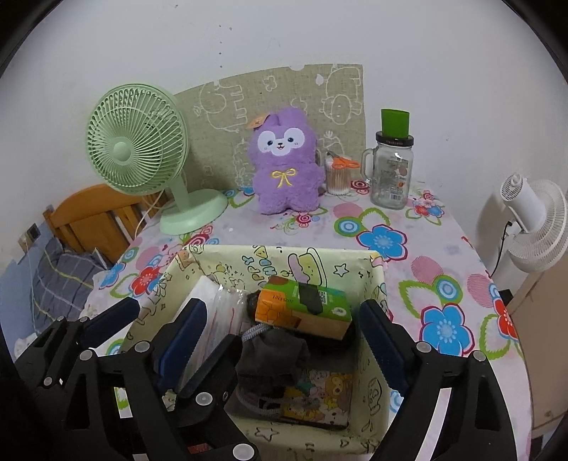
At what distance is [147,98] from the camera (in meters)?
0.23

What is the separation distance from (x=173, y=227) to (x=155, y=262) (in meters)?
0.09

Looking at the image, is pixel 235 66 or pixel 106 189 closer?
pixel 235 66

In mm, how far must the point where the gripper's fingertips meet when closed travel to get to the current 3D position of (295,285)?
59

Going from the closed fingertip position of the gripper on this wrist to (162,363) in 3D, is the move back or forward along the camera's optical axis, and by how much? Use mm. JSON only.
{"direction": "back", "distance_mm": 65}

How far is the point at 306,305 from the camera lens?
0.16 m

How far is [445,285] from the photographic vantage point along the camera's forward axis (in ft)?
0.76

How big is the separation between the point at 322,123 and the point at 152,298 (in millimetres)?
456

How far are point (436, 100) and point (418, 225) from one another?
32.6 cm

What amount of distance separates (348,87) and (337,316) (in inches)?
17.75

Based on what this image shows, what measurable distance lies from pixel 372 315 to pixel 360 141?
45.5 centimetres

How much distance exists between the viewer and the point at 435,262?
0.871 ft

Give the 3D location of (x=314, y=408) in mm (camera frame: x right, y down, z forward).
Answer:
(25, 129, 133)

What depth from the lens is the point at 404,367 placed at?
6.3cm

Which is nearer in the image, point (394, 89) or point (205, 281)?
point (205, 281)

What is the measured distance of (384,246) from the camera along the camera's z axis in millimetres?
311

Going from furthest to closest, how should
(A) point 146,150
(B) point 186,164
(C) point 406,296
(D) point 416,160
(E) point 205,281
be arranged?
(B) point 186,164, (D) point 416,160, (A) point 146,150, (C) point 406,296, (E) point 205,281

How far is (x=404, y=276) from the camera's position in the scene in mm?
260

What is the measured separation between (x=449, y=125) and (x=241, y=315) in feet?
1.96

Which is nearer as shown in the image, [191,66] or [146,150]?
[146,150]

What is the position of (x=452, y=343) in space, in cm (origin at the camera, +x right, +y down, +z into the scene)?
(19.3, 11.4, 17.2)

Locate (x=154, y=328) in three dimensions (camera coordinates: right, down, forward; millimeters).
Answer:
(-114, 76, 160)

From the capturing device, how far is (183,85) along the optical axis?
1.236 feet

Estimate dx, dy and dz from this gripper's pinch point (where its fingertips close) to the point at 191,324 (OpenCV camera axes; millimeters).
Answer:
(-45, 3, -36)

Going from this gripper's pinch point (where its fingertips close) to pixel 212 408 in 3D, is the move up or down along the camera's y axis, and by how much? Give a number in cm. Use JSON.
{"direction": "down", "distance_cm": 2.2}

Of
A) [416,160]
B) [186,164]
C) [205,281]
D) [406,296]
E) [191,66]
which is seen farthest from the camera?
[186,164]

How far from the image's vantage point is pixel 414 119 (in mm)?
379
